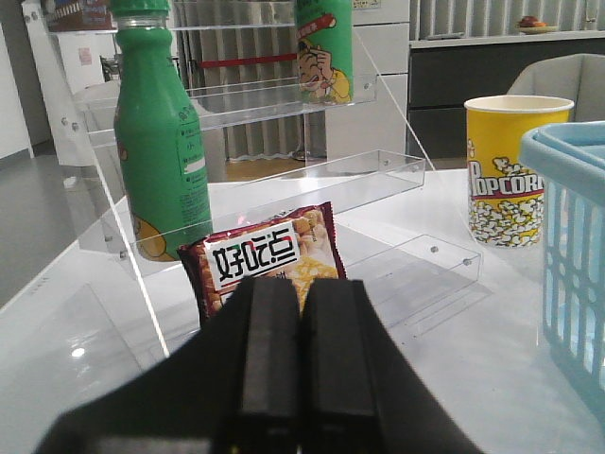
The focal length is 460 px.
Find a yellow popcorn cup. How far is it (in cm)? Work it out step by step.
Pixel: (511, 169)
Edge pixels: (503, 246), (520, 95)
Apparent span = sqrt((520 - 503)^2 + (246 - 95)^2) = 152 px
True span ≈ 19.8 cm
Distance = focal length * true span / apparent span = 460 * 19.8 / 152 = 59.9 cm
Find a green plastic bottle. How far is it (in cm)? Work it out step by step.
Pixel: (163, 142)
Edge pixels: (115, 134), (198, 120)
Apparent span = sqrt((198 - 115)^2 + (134 - 120)^2) = 84 px
True span ≈ 6.3 cm
Distance = focal length * true span / apparent span = 460 * 6.3 / 84 = 34.5 cm
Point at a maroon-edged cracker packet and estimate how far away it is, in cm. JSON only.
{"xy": [269, 260], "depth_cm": 37.4}
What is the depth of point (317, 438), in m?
0.070
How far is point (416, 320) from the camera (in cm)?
45.6
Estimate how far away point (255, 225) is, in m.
0.374
